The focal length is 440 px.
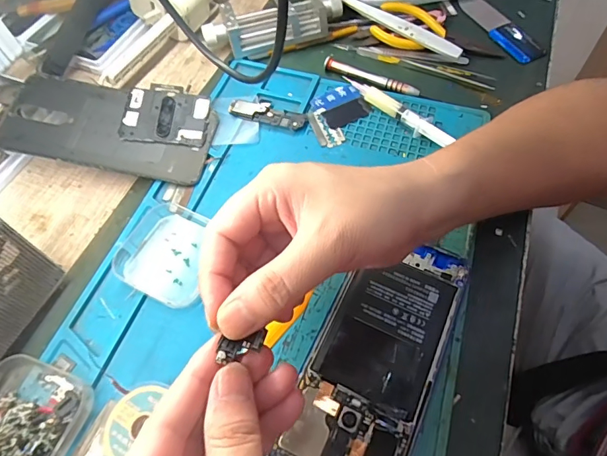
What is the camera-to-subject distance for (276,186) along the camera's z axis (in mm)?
223

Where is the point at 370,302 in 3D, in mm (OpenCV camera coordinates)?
(45, 47, 289)

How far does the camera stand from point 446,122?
363mm

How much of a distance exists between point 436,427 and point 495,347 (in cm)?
6.2

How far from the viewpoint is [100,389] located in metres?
0.284

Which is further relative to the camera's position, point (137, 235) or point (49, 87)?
point (49, 87)

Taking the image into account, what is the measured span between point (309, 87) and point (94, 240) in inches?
8.56

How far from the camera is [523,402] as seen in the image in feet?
1.703

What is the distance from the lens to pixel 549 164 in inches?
10.67

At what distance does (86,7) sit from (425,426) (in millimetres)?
484

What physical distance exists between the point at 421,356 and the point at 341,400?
5.4 centimetres

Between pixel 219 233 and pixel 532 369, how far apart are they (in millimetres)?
471

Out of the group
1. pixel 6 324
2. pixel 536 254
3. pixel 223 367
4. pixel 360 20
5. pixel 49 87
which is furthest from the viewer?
pixel 536 254

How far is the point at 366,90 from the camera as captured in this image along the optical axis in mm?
374

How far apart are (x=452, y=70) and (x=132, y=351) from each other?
348mm

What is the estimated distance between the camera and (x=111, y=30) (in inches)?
17.71

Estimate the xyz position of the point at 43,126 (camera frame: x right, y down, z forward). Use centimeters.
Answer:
(-20.6, -8.3, 35.6)

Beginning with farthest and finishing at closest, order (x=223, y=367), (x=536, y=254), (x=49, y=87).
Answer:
(x=536, y=254)
(x=49, y=87)
(x=223, y=367)

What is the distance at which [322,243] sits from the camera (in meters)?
0.202

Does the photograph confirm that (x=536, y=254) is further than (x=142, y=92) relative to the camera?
Yes

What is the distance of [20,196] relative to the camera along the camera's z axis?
0.367m

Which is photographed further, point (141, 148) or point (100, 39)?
point (100, 39)

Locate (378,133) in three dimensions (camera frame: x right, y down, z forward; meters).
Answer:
(0.065, -0.083, 0.364)
